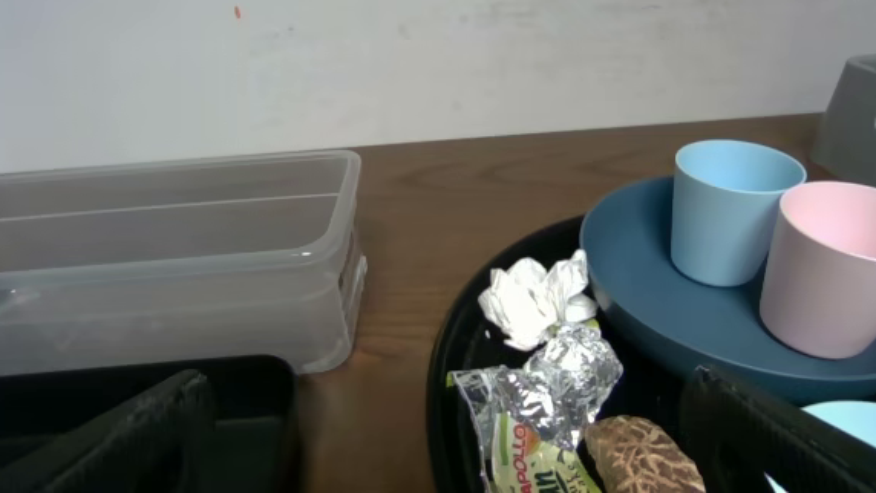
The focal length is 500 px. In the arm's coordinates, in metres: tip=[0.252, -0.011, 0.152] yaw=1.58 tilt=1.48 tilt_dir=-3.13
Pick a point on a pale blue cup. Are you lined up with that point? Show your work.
Pale blue cup: at (737, 173)
Going straight down, the gripper lands: below the image
Offset right in the image ≈ 0.197 m
Offset up in the image ≈ 0.245 m
Image right, in the arm's axes = (cos(yaw), sin(yaw)) = (cos(1.58), sin(1.58)) = (-0.009, 1.000)
Image up, in the arm's axes = (-sin(yaw), cos(yaw)) = (-1.000, -0.009)
Move = offset right × image right + offset up × image up = 0.197 × (-0.009, 1.000) + 0.245 × (-1.000, -0.009) = (-0.247, 0.195) m
Goal = tip + move = (0.252, -0.011) + (-0.247, 0.195) = (0.005, 0.184) m
Length of the move = √((-0.247)² + 0.195²) = 0.315 m
Lined up (within 0.02 m)? 0.315 ≥ 0.02, so no
